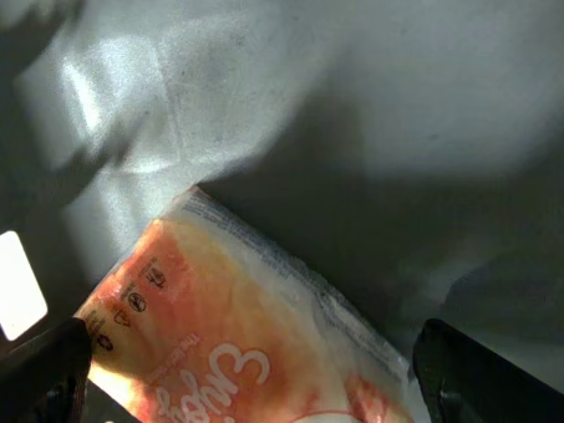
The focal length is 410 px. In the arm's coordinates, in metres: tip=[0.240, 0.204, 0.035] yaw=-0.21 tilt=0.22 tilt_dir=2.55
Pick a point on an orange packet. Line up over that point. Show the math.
Orange packet: pixel (222, 336)
Spot straight below the gripper: (247, 342)
Gap right in the image ≈ -0.004 m
Gap up in the image ≈ 0.007 m
Image right, in the arm's axes = (cos(yaw), sin(yaw)) = (cos(-0.21), sin(-0.21)) = (0.978, -0.208)
Image up, in the arm's axes = (-sin(yaw), cos(yaw)) = (0.208, 0.978)
Move = gap right * image right + gap up * image up = -0.004 * (0.978, -0.208) + 0.007 * (0.208, 0.978) = (-0.002, 0.008) m
Goal = tip + move = (0.240, 0.204) + (-0.002, 0.008) = (0.238, 0.212) m
Length of the move = sqrt((-0.002)^2 + 0.008^2) = 0.008 m
Lined up to begin with (within 0.02 m)? 0.008 < 0.02, so yes
